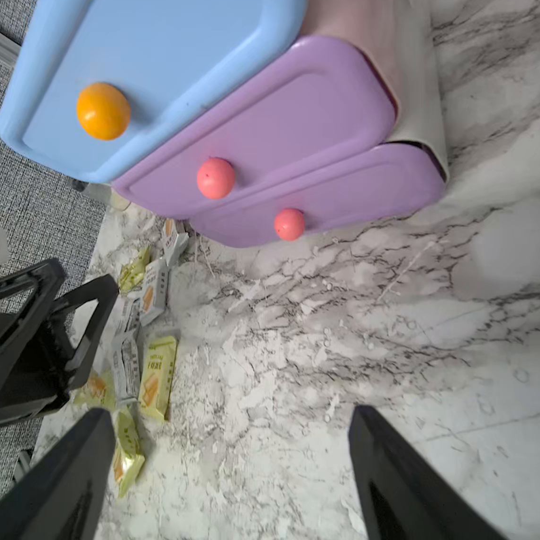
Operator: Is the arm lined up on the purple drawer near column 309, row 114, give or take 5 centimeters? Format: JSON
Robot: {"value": false}
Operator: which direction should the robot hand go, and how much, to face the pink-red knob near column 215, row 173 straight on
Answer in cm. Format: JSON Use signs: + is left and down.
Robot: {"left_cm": 1.0, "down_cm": -4.3}
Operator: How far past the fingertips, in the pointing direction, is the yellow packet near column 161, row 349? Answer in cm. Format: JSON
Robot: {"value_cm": 22.7}
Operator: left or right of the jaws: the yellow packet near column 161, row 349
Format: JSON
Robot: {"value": "left"}
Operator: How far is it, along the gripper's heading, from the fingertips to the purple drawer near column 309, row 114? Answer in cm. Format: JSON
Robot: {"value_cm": 9.0}
